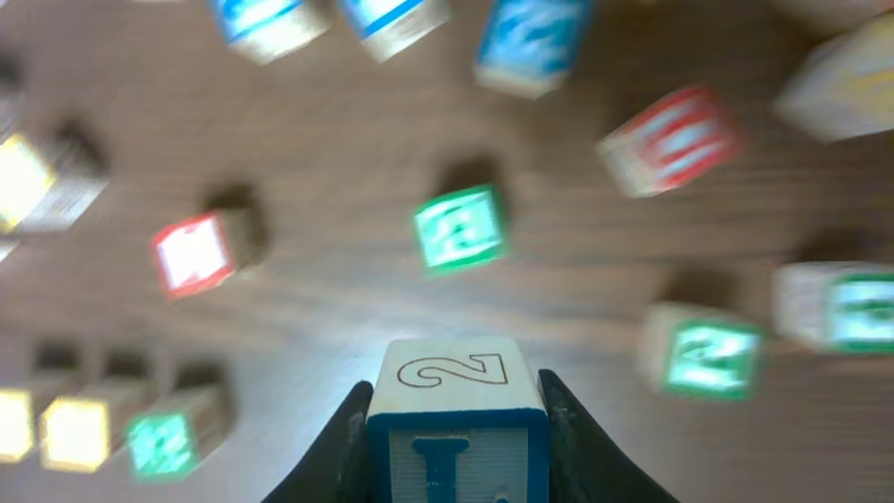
What's nearer the camera in this picture, the green-topped block at column 457, row 221 or the cube at column 457, row 421?
cube
